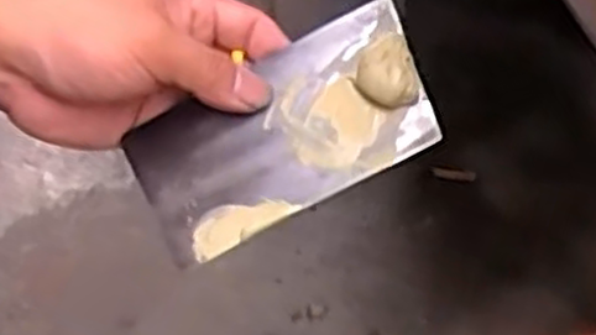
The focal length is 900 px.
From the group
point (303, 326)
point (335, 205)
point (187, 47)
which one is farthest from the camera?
point (335, 205)

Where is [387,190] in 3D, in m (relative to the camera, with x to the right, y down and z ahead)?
(0.085, 0.022, 0.853)

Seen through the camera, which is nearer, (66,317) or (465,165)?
(66,317)

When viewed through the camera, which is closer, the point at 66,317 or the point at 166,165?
the point at 166,165

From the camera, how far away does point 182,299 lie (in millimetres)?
787

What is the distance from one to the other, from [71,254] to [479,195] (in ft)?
1.259

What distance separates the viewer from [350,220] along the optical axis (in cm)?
83.1

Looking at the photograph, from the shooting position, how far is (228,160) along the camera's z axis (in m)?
0.402

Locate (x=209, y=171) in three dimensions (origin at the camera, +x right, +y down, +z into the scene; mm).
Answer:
(-39, 2, 402)

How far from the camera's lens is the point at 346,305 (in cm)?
76.8

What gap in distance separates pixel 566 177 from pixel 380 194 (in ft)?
0.605

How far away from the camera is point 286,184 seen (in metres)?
0.394

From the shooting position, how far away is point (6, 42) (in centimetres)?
37.1

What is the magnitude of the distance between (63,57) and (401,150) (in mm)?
146

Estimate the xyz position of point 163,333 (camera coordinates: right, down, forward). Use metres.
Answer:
(-0.112, 0.139, 0.758)

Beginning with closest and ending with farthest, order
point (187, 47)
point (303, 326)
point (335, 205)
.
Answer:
point (187, 47), point (303, 326), point (335, 205)

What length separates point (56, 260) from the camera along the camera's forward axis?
0.827 meters

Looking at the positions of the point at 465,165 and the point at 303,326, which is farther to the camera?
the point at 465,165

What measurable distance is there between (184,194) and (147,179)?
0.020 meters

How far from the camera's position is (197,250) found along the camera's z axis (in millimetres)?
389

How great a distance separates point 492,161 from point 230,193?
53.1 centimetres

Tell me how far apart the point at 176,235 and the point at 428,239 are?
46.2 centimetres

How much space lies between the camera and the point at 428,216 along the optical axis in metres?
0.837
